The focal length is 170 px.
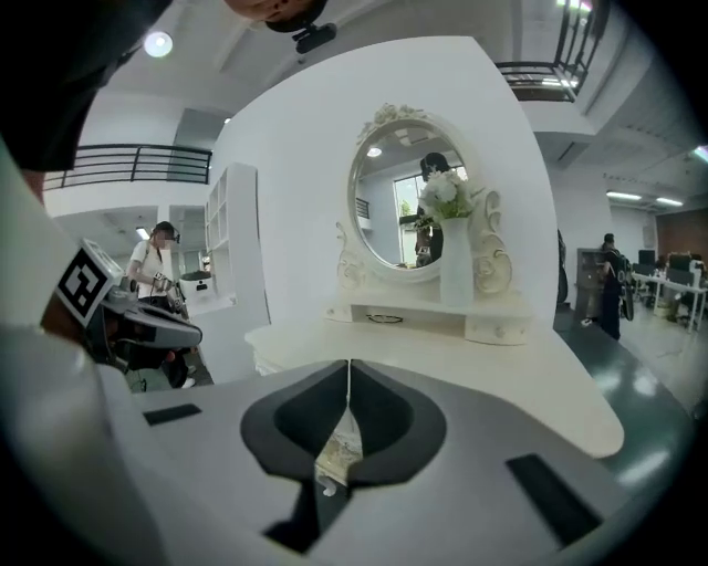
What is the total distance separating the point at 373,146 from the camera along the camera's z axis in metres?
0.547

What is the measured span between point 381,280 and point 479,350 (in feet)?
1.261

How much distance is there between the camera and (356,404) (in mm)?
91

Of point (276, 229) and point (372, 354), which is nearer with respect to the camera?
point (372, 354)

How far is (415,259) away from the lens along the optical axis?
53.2 centimetres

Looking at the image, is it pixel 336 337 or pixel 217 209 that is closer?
pixel 336 337

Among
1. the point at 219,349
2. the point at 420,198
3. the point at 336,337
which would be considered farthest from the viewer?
the point at 219,349

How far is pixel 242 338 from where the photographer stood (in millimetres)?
1100

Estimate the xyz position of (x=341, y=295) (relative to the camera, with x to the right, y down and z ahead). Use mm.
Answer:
(-50, 64, 712)

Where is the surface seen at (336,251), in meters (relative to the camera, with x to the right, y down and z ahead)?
(-0.069, -0.127, 0.706)

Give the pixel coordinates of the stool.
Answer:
(336,456)

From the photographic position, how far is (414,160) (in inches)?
18.92

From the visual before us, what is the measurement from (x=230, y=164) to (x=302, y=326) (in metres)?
1.324

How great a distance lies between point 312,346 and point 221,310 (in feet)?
3.173

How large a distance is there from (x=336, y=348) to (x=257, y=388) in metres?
0.384

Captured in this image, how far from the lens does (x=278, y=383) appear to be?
7.1 centimetres

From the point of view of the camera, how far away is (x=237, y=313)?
1.068m

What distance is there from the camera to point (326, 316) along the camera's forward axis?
0.645 meters
